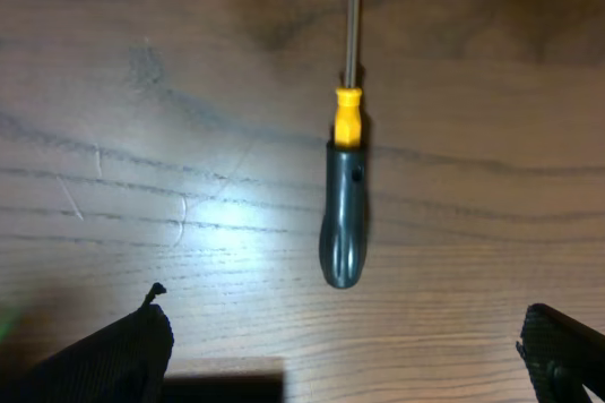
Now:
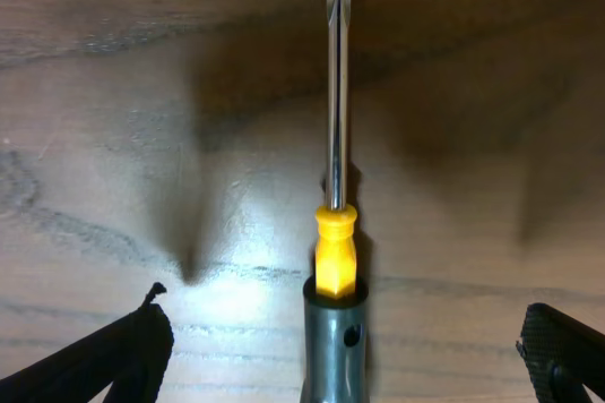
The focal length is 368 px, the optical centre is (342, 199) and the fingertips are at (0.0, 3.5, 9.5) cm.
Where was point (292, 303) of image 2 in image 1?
[316, 162]
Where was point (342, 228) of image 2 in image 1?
[352, 98]
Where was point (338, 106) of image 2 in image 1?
[353, 9]
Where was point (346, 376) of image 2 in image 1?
[352, 203]
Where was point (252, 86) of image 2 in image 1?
[300, 6]
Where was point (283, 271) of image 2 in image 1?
[311, 138]
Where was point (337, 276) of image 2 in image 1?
[349, 130]
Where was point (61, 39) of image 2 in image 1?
out of view
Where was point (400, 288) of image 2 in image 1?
[389, 155]
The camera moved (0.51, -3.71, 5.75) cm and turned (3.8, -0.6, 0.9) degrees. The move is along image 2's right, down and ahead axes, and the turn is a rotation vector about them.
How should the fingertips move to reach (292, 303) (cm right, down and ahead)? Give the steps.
Match in image 1: (316, 162)
Lens distortion: small
Without the rotation = (316, 162) rotated by (-3.8, 0.6, -0.9) degrees = (320, 187)
Disparity in y = 187 − 303 = -116 px
Pixels from centre = 187 − 199 = -12 px
Depth = (focal length × move down − pixels from centre × move ahead) ÷ disparity = (368 × (-3.71) − (-12) × 5.75) ÷ (-116) = (-1365.28 − (-69)) ÷ (-116) = -1296.28 ÷ (-116) = 11.2 cm
Right of the camera = (x − centre x) × depth ÷ focal length = (292 − 342) × 11.2 ÷ 368 = -1.5 cm
Down from the camera = (y − centre y) × depth ÷ focal length = (303 − 199) × 11.2 ÷ 368 = 3.2 cm
Offset = (right, down, depth) − fingertips = (-1.5, 3.2, 11.2) − (0.0, 3.5, 9.5) = (-1.5, -0.3, 1.7) cm
Between the fingers? no
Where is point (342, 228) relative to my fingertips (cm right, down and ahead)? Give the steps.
Match in image 1: (352, 98)
Lens distortion: small
Without the rotation = (352, 98) rotated by (-3.8, 0.6, -0.9) degrees = (354, 124)
Disparity in y = 124 − 228 = -104 px
Pixels from centre = 124 − 199 = -75 px
Depth = (focal length × move down − pixels from centre × move ahead) ÷ disparity = (368 × (-3.71) − (-75) × 5.75) ÷ (-104) = (-1365.28 − (-431.25)) ÷ (-104) = -934.03 ÷ (-104) = 9.0 cm
Right of the camera = (x − centre x) × depth ÷ focal length = (342 − 342) × 9.0 ÷ 368 = 0.0 cm
Down from the camera = (y − centre y) × depth ÷ focal length = (228 − 199) × 9.0 ÷ 368 = 0.7 cm
Offset = (right, down, depth) − fingertips = (0.0, 0.7, 9.0) − (0.0, 3.5, 9.5) = (0.0, -2.8, -0.5) cm
Between the fingers? no
